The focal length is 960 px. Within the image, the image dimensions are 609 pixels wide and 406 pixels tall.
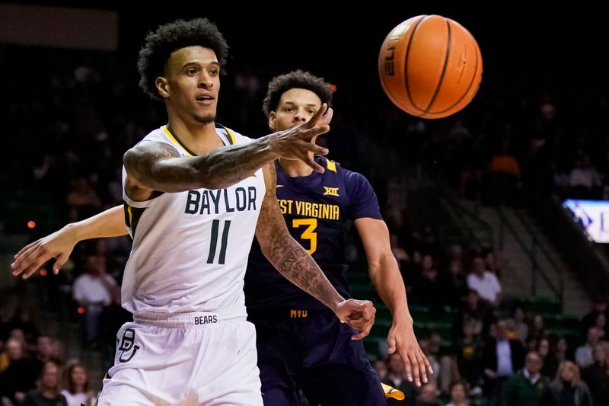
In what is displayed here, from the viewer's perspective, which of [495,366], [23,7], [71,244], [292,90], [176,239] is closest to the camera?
[176,239]

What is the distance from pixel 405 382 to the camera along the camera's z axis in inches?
388

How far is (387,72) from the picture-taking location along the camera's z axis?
6590 millimetres

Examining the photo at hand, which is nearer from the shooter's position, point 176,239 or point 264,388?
point 176,239

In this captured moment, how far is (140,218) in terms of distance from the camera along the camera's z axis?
12.7 ft

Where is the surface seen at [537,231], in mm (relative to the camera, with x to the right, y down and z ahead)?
(3872, 469, 15977)

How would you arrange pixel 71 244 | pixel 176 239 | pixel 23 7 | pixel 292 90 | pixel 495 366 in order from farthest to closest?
pixel 23 7, pixel 495 366, pixel 292 90, pixel 71 244, pixel 176 239

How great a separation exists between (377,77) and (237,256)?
617 inches

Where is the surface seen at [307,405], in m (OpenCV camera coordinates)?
(0.02, 1.37, 6.48)

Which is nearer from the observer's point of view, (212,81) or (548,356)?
(212,81)

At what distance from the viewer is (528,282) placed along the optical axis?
14.7 metres

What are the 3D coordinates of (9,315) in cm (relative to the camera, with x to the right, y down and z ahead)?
(-332, 127, 1081)

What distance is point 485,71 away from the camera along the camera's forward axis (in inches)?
788

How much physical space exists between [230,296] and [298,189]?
1.29 meters

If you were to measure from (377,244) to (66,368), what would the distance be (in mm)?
5380

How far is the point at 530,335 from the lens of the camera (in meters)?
12.1

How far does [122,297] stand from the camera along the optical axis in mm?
3996

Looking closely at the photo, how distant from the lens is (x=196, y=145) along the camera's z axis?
4.04 meters

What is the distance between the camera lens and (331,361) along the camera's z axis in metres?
4.79

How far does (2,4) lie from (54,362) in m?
10.5

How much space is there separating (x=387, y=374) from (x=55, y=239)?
6027mm

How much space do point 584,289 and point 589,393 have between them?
14.6 feet
